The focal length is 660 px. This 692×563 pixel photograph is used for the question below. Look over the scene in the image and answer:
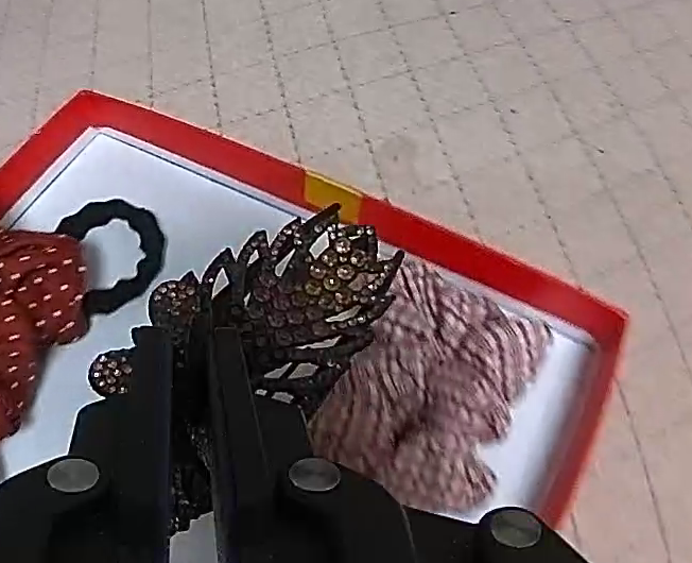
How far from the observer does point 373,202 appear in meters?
0.247

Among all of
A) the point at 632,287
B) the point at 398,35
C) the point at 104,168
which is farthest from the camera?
the point at 398,35

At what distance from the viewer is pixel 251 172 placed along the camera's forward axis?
26.9 cm

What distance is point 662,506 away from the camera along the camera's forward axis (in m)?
0.215

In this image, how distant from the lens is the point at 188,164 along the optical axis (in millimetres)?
284

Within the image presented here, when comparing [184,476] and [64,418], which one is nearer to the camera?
[184,476]

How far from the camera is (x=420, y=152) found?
0.972 feet

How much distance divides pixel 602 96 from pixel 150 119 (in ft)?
0.743

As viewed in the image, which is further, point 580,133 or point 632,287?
point 580,133

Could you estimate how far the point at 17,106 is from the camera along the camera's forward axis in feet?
1.047

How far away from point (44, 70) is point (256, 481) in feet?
1.093

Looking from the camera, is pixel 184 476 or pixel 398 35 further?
pixel 398 35

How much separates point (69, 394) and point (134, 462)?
17.0cm

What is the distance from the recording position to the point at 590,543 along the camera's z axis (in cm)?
21.2

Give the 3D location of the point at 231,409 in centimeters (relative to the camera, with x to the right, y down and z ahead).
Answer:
(-1.6, 1.9, 9.4)

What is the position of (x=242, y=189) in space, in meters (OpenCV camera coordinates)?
(-0.044, -0.039, 0.277)

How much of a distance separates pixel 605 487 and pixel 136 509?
0.646ft

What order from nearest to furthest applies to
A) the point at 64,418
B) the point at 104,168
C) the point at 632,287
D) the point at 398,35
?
the point at 64,418, the point at 632,287, the point at 104,168, the point at 398,35

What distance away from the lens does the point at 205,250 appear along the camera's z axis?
0.264m

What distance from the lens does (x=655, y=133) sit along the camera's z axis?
297 millimetres

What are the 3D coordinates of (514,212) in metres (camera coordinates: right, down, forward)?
(0.074, -0.027, 0.278)

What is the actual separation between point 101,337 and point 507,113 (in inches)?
8.39

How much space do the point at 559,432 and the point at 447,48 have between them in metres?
0.205
